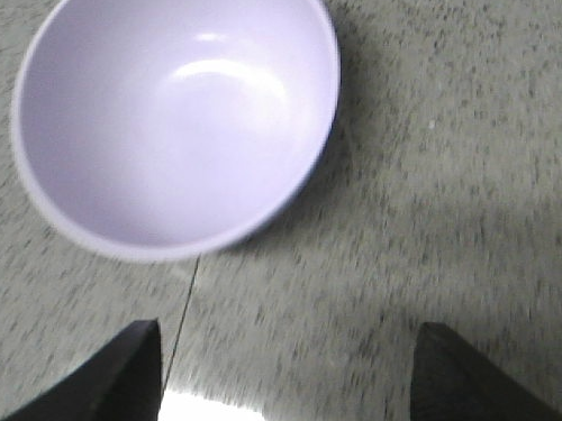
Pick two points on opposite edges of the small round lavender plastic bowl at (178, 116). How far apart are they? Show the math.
Real span ≈ 13.2 cm
Endpoints: (11, 116), (333, 116)
Span in pixels = 333 − 11 = 322 px
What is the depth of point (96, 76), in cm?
26.0
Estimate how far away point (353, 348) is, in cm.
24.4
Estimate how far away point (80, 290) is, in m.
0.271
